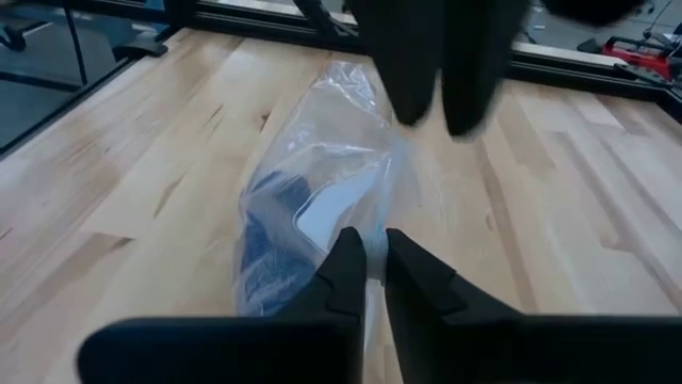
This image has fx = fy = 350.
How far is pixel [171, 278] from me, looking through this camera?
21.8 centimetres

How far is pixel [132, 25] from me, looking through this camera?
51.3 centimetres

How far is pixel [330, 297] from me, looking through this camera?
6.5 centimetres

